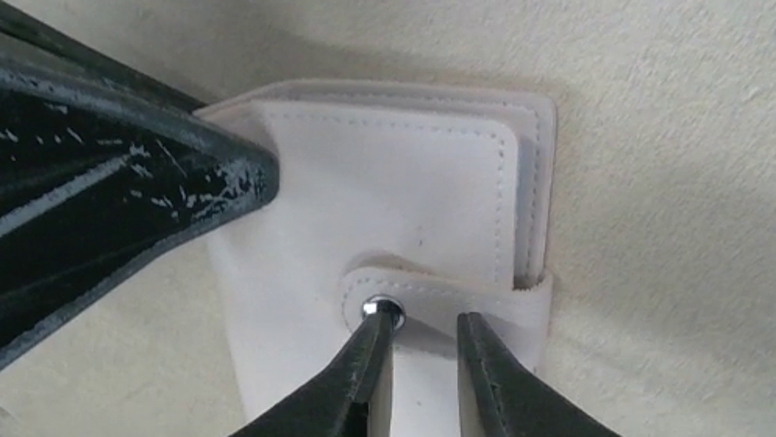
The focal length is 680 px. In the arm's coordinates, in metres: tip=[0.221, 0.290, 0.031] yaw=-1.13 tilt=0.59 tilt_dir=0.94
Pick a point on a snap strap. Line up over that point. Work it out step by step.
Snap strap: at (459, 292)
Spot straight below the gripper: (428, 319)
Gap right in the picture ≈ 0.007 m
Gap up in the picture ≈ 0.008 m
Picture right, in the arm's axes = (cos(yaw), sin(yaw)) = (cos(-1.13), sin(-1.13)) = (0.427, -0.904)
Picture up, in the arm's axes = (-sin(yaw), cos(yaw)) = (0.904, 0.427)
Move = gap right × picture right + gap up × picture up = 0.007 × (0.427, -0.904) + 0.008 × (0.904, 0.427) = (0.010, -0.003) m
New position = tip + move = (0.221, 0.290) + (0.010, -0.003) = (0.231, 0.287) m
Distance to move = √(0.010² + (-0.003)²) = 0.010 m
Lined up to begin with (within 0.02 m)? 0.010 < 0.02, so yes
